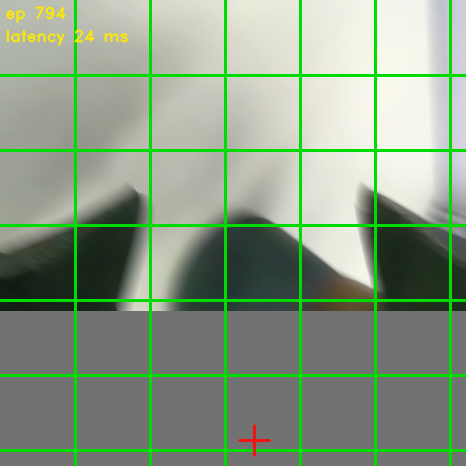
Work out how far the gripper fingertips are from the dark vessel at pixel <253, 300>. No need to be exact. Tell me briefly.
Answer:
About 7 cm.
